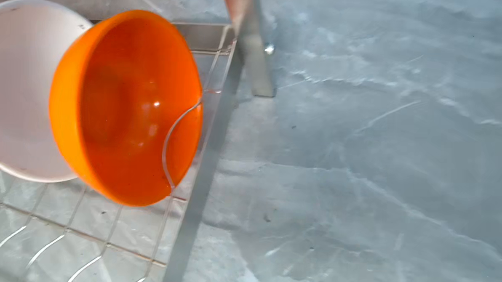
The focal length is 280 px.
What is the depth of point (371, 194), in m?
0.208
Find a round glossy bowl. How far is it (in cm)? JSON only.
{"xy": [127, 84], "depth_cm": 21.2}
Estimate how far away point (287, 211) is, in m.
0.218
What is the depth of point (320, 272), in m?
0.197
